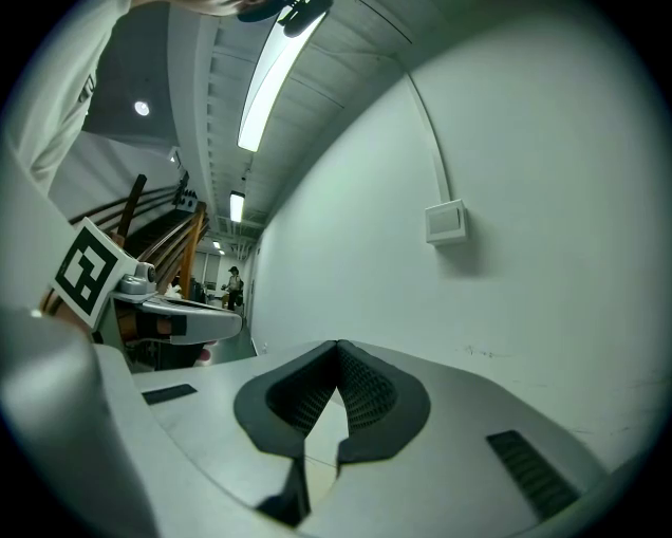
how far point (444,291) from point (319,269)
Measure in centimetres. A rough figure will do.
It comes to 59 cm.
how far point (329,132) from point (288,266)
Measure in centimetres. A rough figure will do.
It comes to 115 cm.
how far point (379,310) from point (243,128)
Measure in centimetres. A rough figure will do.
It comes to 150 cm.
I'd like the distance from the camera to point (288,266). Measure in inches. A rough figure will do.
Looks like 49 in.
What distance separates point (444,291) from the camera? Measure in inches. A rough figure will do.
The camera is 12 in from point (444,291).
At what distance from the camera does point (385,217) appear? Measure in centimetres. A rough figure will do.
That's 49 cm.
